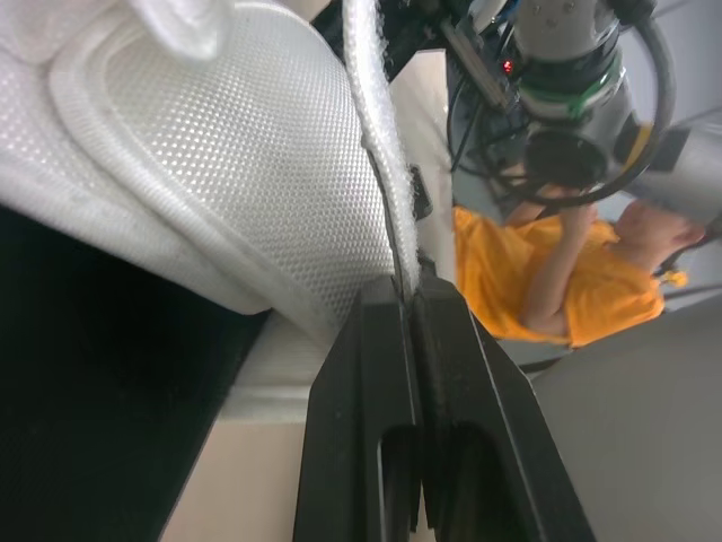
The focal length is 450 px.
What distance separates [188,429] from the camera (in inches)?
4.01

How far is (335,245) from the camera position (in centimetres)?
9.5

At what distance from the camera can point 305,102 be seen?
0.351ft

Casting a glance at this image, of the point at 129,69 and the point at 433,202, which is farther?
the point at 433,202

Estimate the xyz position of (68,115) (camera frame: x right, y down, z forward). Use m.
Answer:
(-0.048, -0.025, 0.072)

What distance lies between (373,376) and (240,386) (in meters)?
0.06

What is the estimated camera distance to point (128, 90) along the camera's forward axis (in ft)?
0.25

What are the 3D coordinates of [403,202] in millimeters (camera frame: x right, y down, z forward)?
(8, -12, 85)

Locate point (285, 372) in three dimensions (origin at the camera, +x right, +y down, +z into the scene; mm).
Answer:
(-18, 24, 101)

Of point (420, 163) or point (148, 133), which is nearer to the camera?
point (148, 133)

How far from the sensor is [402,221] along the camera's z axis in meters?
0.09

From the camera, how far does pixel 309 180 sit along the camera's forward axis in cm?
9.7

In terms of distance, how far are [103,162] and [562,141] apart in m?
0.30

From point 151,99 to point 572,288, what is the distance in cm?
108.7

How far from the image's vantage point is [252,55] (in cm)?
10.2

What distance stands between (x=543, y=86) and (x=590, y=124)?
0.05m

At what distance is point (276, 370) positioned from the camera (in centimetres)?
10.2

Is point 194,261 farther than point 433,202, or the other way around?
point 433,202

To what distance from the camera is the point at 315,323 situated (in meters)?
0.09

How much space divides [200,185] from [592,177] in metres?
0.32

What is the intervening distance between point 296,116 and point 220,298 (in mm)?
46
